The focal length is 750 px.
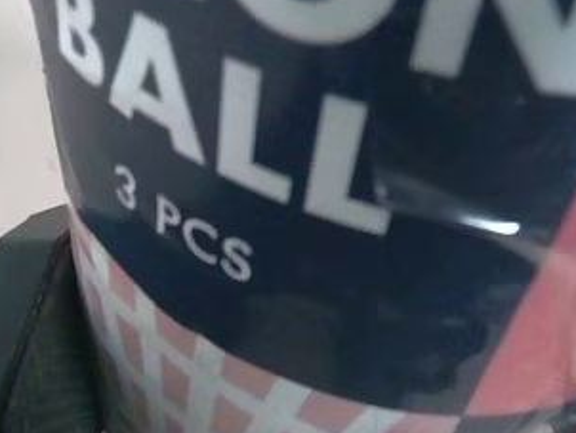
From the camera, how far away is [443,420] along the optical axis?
5.7 centimetres

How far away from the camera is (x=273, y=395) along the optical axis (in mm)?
57

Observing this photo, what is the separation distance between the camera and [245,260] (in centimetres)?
5.2

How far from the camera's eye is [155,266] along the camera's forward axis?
55mm

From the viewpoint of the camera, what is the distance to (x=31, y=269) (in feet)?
0.226

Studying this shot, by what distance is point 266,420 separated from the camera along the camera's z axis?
59 mm

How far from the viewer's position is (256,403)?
58mm

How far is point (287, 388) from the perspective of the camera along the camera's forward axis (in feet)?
0.185

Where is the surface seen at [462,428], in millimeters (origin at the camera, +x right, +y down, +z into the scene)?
(13, 16, 58)

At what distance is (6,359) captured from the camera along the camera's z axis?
0.202 feet
